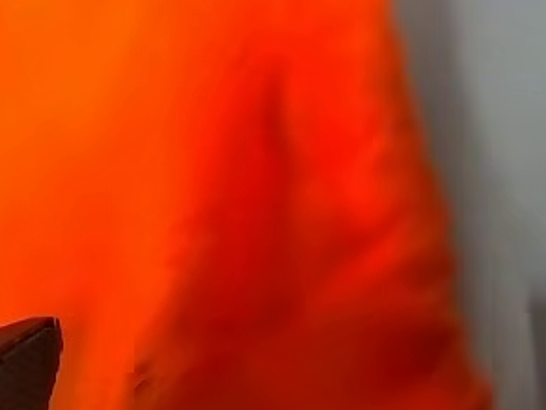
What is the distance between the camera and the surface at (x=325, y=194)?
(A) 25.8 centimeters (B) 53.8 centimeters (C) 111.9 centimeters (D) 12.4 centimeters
(D)

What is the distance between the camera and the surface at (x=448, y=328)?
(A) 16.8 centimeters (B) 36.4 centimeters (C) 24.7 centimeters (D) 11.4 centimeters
(D)

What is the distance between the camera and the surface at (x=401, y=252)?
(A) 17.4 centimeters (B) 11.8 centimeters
(B)

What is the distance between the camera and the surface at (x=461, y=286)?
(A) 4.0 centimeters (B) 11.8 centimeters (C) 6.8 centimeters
(B)

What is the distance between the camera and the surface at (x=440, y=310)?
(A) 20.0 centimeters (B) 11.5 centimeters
(B)

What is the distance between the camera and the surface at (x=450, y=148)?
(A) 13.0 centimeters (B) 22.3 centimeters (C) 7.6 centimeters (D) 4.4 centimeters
(A)

